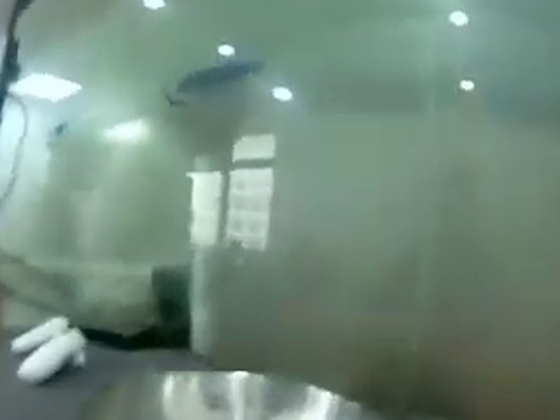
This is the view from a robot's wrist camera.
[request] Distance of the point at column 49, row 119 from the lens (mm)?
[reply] Around 1006mm.
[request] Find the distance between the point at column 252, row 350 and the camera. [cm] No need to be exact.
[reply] Approximately 59cm.
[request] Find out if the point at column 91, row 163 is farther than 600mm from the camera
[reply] yes
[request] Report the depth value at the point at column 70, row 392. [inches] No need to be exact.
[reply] Estimated at 14in.
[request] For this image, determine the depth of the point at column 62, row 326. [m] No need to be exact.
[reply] Somewhere near 0.51m.
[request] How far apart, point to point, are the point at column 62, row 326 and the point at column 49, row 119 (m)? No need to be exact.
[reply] They're about 0.80m apart.
